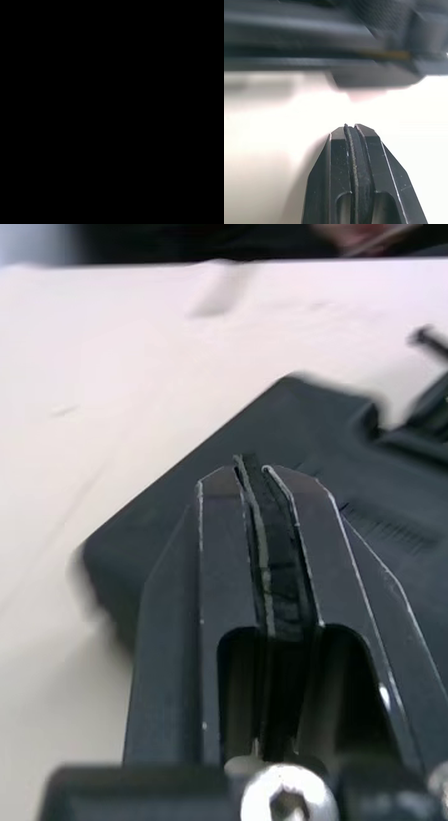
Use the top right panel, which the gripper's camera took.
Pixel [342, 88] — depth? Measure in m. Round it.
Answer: 0.11 m.
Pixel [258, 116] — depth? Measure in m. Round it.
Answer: 0.10 m.
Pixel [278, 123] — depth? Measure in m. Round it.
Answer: 0.10 m.
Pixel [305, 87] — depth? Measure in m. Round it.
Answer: 0.11 m.
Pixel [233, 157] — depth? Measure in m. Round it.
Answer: 0.08 m.
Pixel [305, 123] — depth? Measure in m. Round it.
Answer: 0.10 m.
